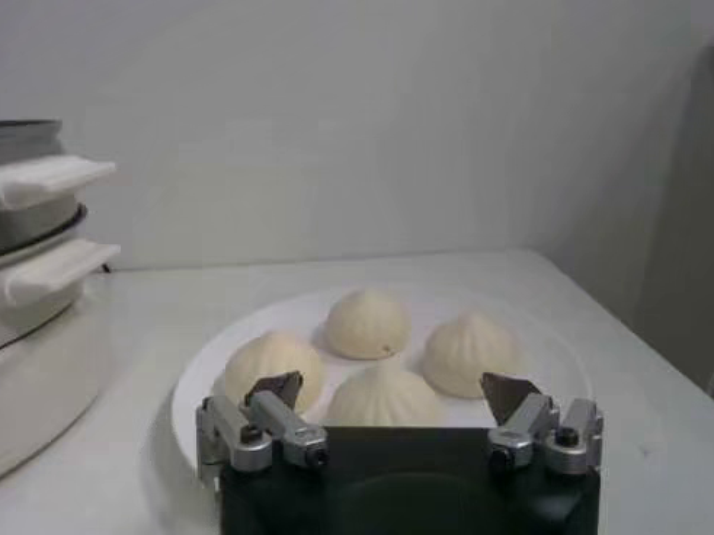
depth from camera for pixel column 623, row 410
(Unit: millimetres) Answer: 378 mm.
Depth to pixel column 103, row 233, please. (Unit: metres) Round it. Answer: 0.66 m.
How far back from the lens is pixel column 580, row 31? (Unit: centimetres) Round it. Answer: 59 cm.
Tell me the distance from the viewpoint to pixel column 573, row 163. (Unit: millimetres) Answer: 652 mm.
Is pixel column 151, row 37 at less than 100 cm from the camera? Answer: Yes.
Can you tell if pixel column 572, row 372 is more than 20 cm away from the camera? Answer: Yes.
